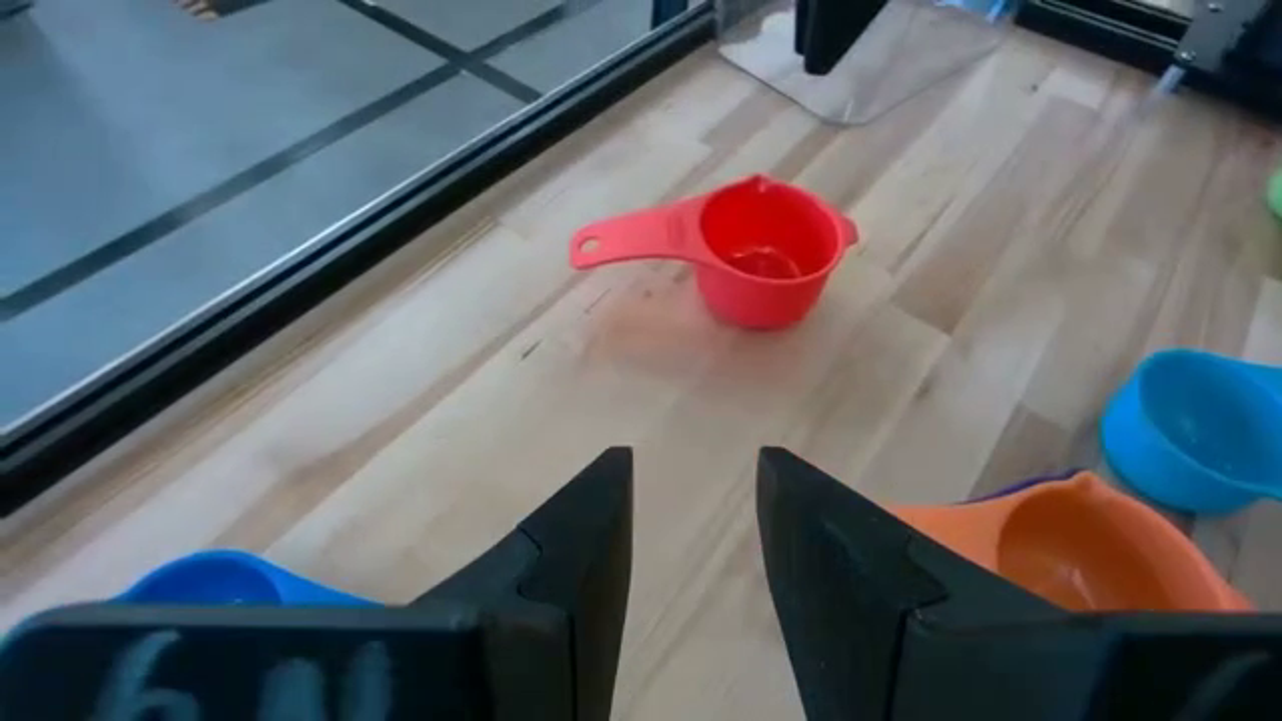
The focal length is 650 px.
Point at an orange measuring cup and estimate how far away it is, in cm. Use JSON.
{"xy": [1066, 537], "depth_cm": 24.9}
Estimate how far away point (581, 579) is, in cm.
6.3
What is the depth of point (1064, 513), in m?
0.242
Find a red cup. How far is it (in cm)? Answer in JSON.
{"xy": [764, 239], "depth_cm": 36.1}
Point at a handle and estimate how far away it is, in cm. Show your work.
Pixel: (648, 233)
Endpoints: (574, 237), (698, 231)
Apparent size = √((698 − 574)² + (237 − 231)²) = 124 px
Real size ≈ 6.6 cm
Depth = focal length × real size / apparent size = 650 × 6.6 / 124 = 34.6 cm
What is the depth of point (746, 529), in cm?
28.3
